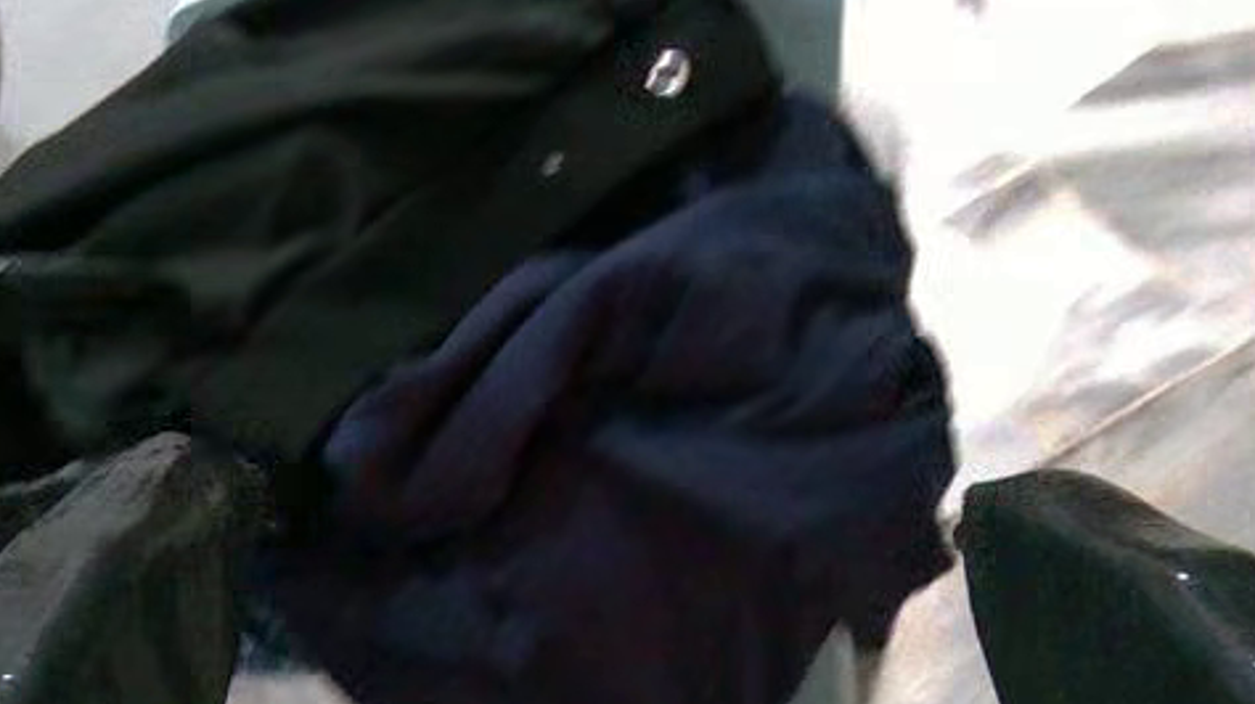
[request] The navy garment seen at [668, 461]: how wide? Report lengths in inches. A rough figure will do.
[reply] About 9 in across.
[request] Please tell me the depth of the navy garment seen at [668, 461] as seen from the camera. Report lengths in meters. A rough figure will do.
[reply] 0.33 m from the camera.
